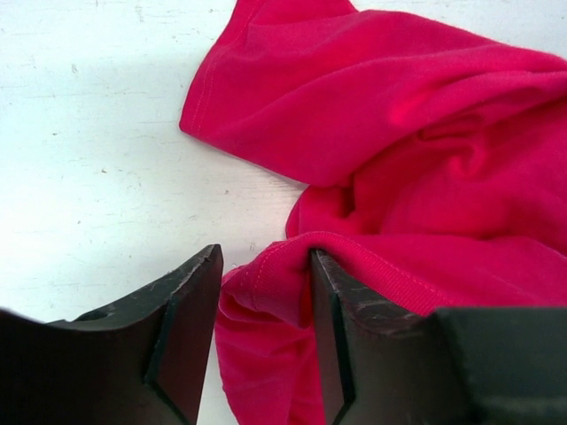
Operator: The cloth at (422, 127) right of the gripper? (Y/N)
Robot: Y
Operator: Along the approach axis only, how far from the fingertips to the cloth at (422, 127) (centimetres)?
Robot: Still 5.5cm.
